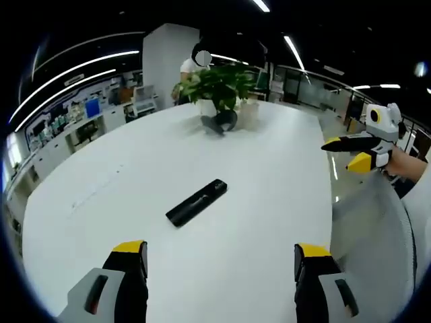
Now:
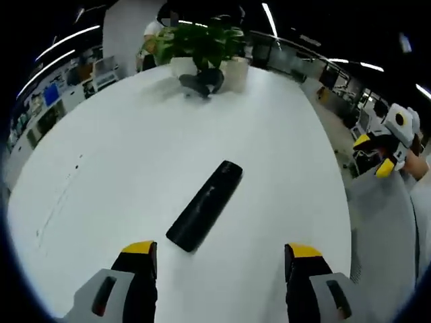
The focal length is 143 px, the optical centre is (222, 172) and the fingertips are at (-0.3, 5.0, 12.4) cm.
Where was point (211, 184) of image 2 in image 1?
[204, 194]
